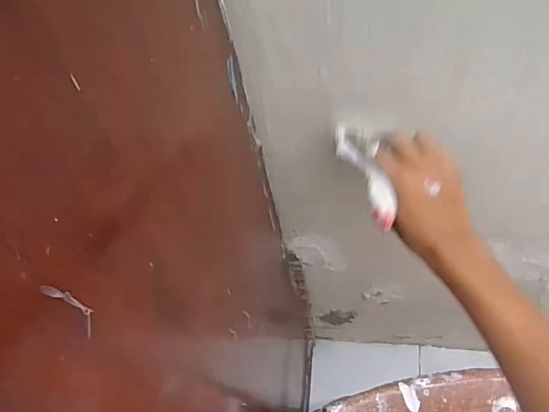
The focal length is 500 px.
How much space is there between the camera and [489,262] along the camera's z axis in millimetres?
418

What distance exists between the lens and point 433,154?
0.468m

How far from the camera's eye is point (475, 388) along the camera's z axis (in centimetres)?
75.1

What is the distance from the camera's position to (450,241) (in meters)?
0.436

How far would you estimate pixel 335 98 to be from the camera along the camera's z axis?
1.637 ft

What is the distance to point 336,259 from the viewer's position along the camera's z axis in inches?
33.39

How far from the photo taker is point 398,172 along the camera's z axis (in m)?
0.461
